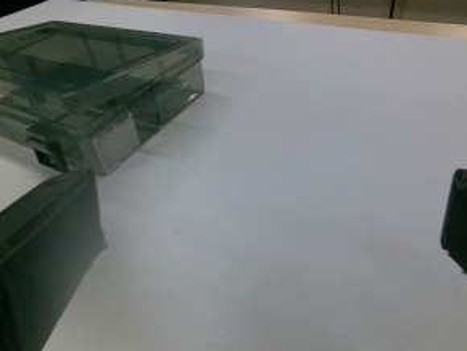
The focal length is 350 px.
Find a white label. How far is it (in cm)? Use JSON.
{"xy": [116, 142], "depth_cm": 23.3}
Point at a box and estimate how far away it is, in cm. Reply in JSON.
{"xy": [36, 97], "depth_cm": 21.1}
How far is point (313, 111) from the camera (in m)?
0.270
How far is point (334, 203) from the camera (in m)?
0.196
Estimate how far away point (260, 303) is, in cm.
15.5
